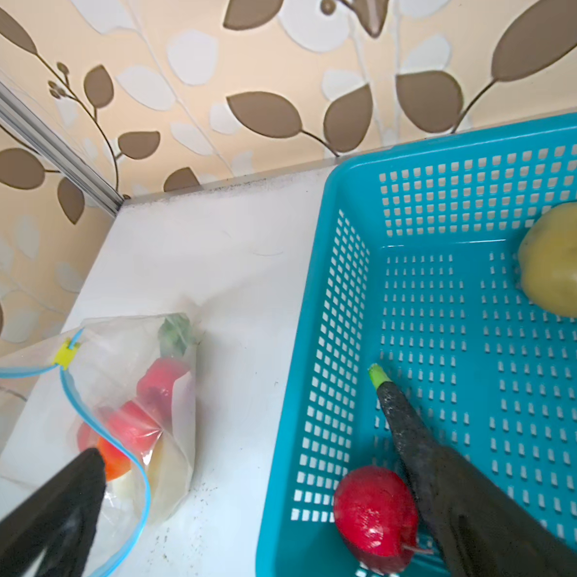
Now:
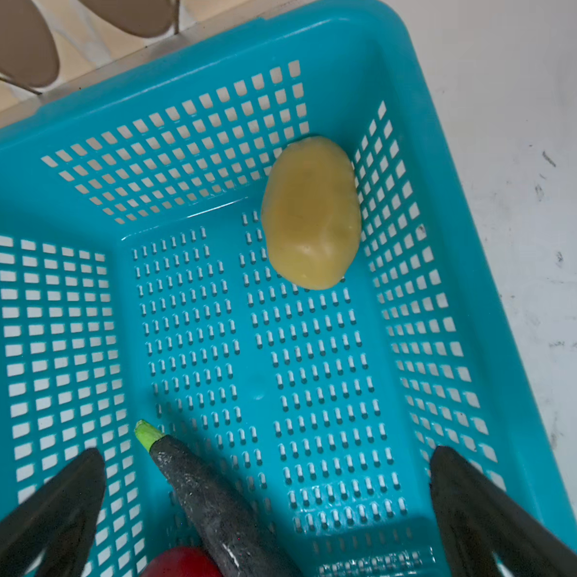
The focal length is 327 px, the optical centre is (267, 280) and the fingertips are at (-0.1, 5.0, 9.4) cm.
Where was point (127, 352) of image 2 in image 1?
[366, 321]
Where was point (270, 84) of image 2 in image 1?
[568, 154]
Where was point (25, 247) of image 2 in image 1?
[346, 225]
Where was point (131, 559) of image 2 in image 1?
[342, 459]
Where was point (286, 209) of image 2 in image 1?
[558, 244]
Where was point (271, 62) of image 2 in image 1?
out of view
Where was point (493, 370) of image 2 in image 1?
out of view
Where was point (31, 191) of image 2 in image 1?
[360, 194]
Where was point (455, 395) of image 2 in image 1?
out of view
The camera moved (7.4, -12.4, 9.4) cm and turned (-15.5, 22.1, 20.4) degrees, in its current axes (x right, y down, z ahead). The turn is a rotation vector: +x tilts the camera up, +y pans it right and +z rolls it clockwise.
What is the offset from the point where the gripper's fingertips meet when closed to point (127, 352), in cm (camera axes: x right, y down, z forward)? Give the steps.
Same point in image 1: (366, 321)
Lens distortion: small
Without the rotation = (366, 321) rotated by (15.5, -22.1, -20.4) degrees = (231, 219)
Shift in y = 219 - 352 = -133 px
Pixels from centre = 219 - 280 = -61 px
Depth = (focal length * move down - pixels from centre * move ahead) / shift = (327 * (-12.4) - (-61) * 9.4) / (-133) = (-4054.8 - (-573.4)) / (-133) = -3481.4 / (-133) = 26.2 cm
Right of the camera ~ -11.3 cm
Down from the camera ~ 5.4 cm
From the fingertips = (right, down, depth) - fingertips = (-11.3, 5.4, 26.2) - (-0.1, 5.0, 9.4) = (-11.2, 0.4, 16.8) cm
Between the fingers? no
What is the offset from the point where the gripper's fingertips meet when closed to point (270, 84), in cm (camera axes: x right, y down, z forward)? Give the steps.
Same point in image 1: (568, 154)
Lens distortion: small
Without the rotation = (568, 154) rotated by (15.5, -22.1, -20.4) degrees = (352, 5)
Shift in x = 352 - 270 = 82 px
Pixels from centre = 352 - 267 = 85 px
Depth = (focal length * move right - pixels from centre * move ahead) / shift = (327 * 7.4 - 85 * 9.4) / 82 = (2419.8 - 799) / 82 = 1620.8 / 82 = 19.8 cm
Right of the camera ~ 0.1 cm
Down from the camera ~ -11.1 cm
From the fingertips = (right, down, depth) - fingertips = (0.1, -11.1, 19.8) - (-0.1, 5.0, 9.4) = (0.2, -16.1, 10.4) cm
Between the fingers? no
